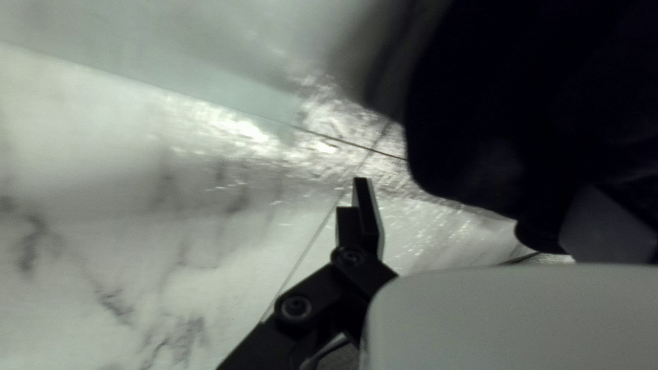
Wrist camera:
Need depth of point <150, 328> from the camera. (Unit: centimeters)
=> 20.2 cm
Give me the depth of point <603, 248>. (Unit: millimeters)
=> 129 mm
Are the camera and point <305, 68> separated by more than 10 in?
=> no
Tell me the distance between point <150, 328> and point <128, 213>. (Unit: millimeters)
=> 86 mm
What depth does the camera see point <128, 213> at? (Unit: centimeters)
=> 15.0 cm
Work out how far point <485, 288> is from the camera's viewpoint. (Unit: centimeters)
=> 7.6 cm
